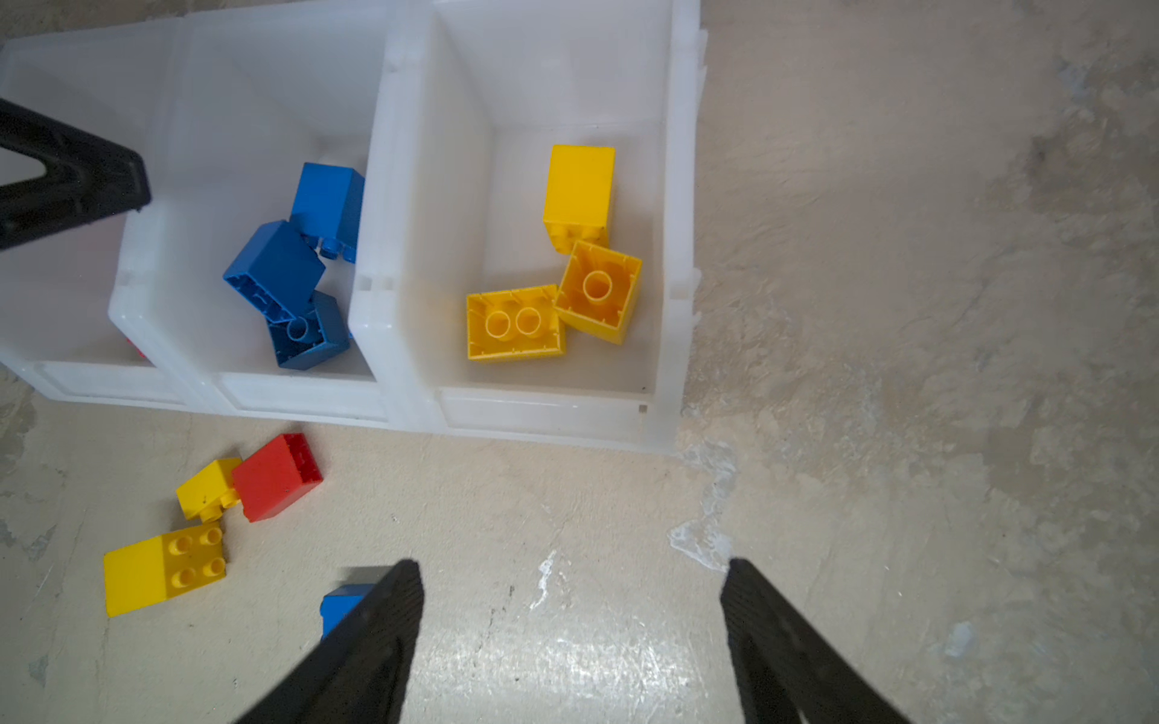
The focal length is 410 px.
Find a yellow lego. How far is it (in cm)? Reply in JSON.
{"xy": [577, 209], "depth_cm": 19.9}
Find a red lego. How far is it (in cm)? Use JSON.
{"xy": [275, 476], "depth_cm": 22.9}
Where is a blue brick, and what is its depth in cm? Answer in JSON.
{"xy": [275, 269], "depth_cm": 21.0}
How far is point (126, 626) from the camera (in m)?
0.250
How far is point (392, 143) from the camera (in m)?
0.168
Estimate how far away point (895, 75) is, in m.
0.216
